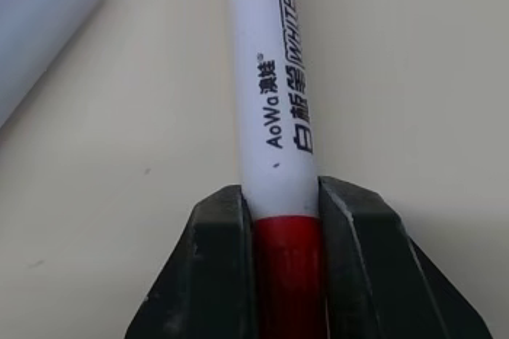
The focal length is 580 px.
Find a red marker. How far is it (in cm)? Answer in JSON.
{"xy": [277, 137], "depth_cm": 9.4}
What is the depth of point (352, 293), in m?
0.072
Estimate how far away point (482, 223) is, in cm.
11.5
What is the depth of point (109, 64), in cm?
13.3
